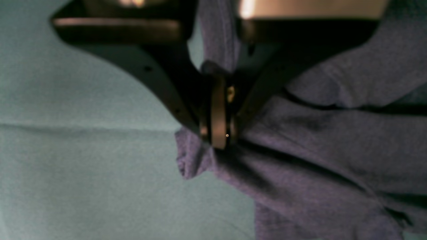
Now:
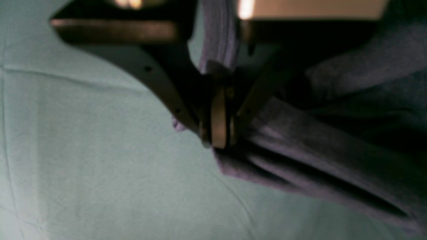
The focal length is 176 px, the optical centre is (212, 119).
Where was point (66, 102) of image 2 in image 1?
[20, 154]
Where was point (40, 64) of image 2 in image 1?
out of view
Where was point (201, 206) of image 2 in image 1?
out of view
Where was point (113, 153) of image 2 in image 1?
[88, 217]
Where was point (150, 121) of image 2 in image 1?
[139, 167]
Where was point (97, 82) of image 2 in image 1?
[60, 122]
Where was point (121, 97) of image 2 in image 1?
[95, 140]
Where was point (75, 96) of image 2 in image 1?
[32, 144]
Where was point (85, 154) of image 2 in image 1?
[50, 222]
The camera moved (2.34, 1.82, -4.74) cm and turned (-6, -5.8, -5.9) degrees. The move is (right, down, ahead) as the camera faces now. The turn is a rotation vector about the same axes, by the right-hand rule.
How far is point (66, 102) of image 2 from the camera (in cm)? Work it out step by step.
In image 1: (20, 154)
Lens distortion: small
Without the rotation = (20, 154) rotated by (6, 5.8, 5.9) degrees = (55, 116)
Shift in y = 116 − 102 = 14 px
Pixels from centre = 116 − 119 = -3 px
Depth = (focal length × move down − pixels from centre × move ahead) ÷ shift = (176 × 1.82 − (-3) × (-4.74)) ÷ 14 = (320.32 − 14.22) ÷ 14 = 306.1 ÷ 14 = 21.9 cm
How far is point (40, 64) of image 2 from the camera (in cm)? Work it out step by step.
In image 1: out of view, so can't triangulate
Depth by eye ≈ 21.8 cm
